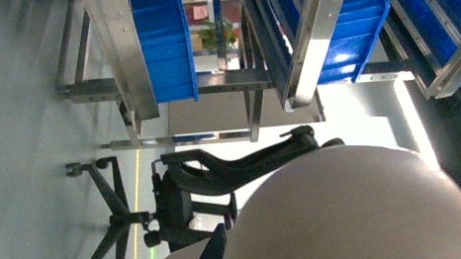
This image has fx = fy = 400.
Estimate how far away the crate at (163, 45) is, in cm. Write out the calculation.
Real size ≈ 15.1 cm
Edge pixels: (143, 51), (189, 39)
Apparent size = √((189 - 143)² + (51 - 39)²) = 48 px
Distance = focal length × real size / apparent size = 400 × 15.1 / 48 = 125.8 cm
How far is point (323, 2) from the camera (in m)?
1.040
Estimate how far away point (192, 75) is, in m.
1.425
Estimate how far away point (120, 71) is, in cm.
128.2
